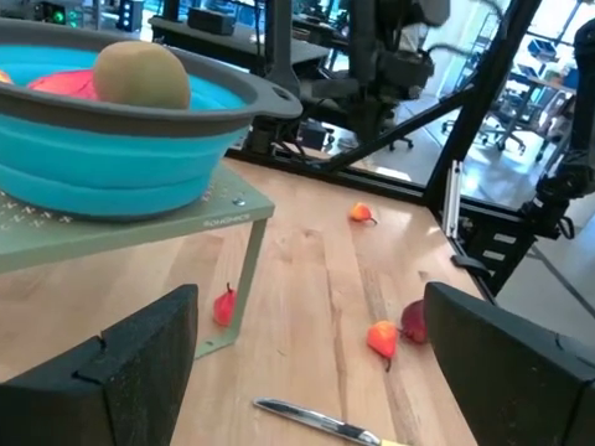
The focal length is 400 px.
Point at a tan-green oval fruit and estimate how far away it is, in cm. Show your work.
Position in the image: (140, 78)
Edge pixels: (93, 69), (187, 78)
Span in pixels = sqrt((187 - 93)^2 + (78 - 69)^2) = 94 px
Physical span ≈ 5.3 cm
Distance = focal length * physical span / span in pixels = 400 * 5.3 / 94 = 22.6 cm
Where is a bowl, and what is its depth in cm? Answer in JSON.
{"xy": [97, 160], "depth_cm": 19.1}
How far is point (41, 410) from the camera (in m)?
0.046
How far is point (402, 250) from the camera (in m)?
0.625
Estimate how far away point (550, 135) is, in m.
4.827
